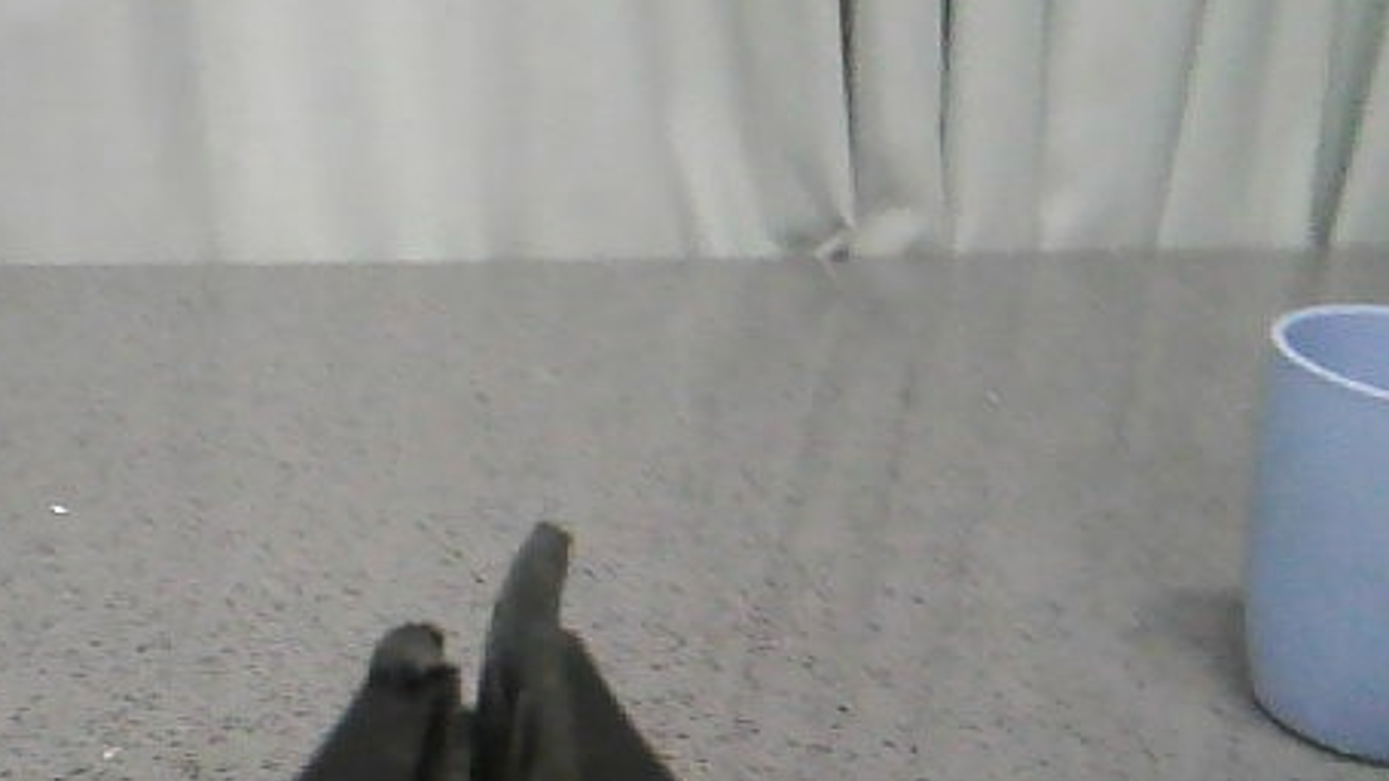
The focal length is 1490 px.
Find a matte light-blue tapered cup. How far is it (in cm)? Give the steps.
Position in the image: (1359, 538)
Edge pixels: (1358, 306), (1358, 755)
Size in the image = 755 - 306 = 449 px
Real size ≈ 12.2 cm
Depth = focal length · real size / size in the image = 1490 · 12.2 / 449 = 40.5 cm
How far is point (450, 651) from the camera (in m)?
0.442
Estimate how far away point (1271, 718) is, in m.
0.421
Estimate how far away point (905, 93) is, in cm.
78.5
